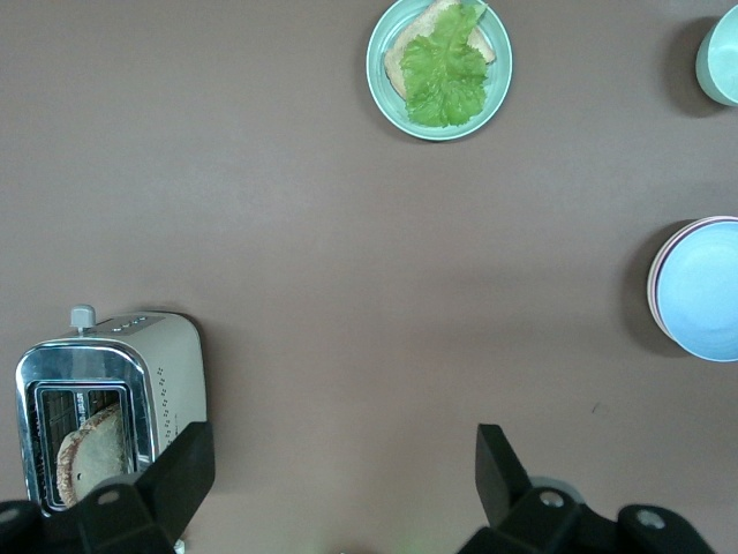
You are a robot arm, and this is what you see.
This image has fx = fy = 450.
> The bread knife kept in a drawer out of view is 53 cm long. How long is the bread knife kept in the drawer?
The bread knife is 53 cm long.
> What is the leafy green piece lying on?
It is lying on a slice of bread on a plate.
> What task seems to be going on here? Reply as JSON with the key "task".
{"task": "making a sandwich"}
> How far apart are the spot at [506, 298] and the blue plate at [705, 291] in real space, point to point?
Roughly 11.3 in.
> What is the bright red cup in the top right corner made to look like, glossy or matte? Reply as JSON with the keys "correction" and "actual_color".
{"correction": "The cup in the top right corner is not bright red.", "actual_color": "light mint green"}
